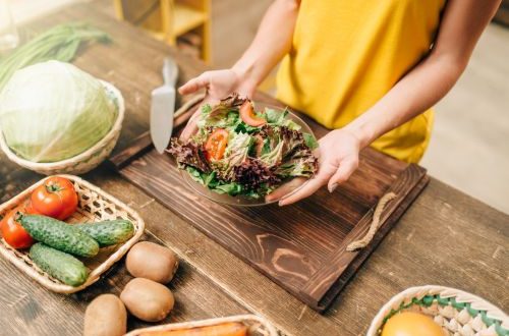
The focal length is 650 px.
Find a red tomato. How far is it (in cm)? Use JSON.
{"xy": [55, 198], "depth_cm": 87.6}
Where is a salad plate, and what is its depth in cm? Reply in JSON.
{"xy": [245, 152], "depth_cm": 90.8}
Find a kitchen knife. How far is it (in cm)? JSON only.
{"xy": [164, 107], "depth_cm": 107.5}
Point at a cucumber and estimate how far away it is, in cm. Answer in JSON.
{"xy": [59, 235], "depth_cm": 83.7}
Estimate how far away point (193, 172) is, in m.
0.91
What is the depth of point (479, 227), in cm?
93.6
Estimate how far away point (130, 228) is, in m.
0.86
